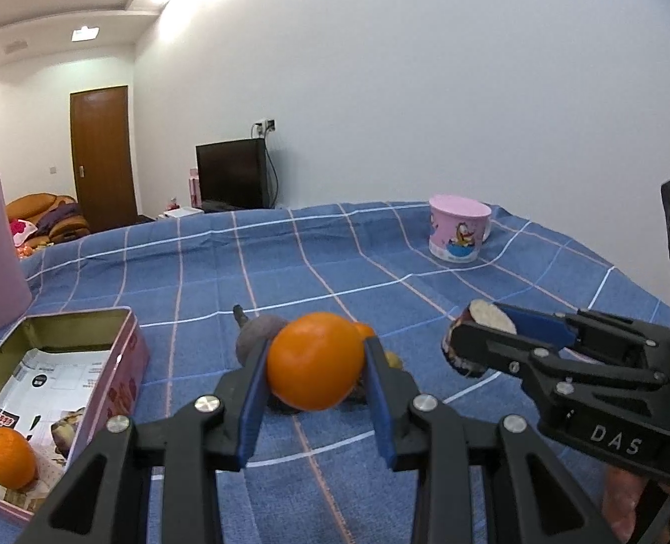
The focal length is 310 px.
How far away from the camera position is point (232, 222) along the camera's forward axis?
446 millimetres

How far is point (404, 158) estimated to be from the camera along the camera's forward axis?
3.881ft

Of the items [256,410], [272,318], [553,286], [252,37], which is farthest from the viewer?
[252,37]

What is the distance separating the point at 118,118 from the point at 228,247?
436.3cm

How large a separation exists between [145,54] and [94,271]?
4.021 metres

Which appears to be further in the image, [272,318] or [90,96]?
[90,96]

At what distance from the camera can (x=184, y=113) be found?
2.232 meters

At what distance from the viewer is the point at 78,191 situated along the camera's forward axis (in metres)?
2.880

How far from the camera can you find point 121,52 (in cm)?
262.2

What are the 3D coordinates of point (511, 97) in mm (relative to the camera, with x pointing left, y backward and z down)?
(-626, -801, -599)

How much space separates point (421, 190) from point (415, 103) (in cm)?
36.1

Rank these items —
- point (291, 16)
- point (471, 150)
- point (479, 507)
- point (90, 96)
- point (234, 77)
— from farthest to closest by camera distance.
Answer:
point (90, 96) > point (234, 77) > point (291, 16) > point (471, 150) > point (479, 507)

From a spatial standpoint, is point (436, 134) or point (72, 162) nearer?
point (436, 134)

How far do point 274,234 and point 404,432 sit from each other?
0.406 m

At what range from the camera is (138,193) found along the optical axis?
11.840 feet

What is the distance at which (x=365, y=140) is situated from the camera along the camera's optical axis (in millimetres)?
1276

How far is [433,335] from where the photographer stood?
27.3cm

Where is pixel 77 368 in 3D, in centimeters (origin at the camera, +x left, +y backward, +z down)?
(23.7, -19.8, 9.2)

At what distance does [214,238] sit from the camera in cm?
42.5

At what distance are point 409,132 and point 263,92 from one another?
99.1cm

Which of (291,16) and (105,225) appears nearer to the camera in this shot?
(291,16)

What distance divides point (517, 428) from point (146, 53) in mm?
4422

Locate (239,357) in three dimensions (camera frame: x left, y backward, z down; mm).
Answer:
(69, -209, 63)
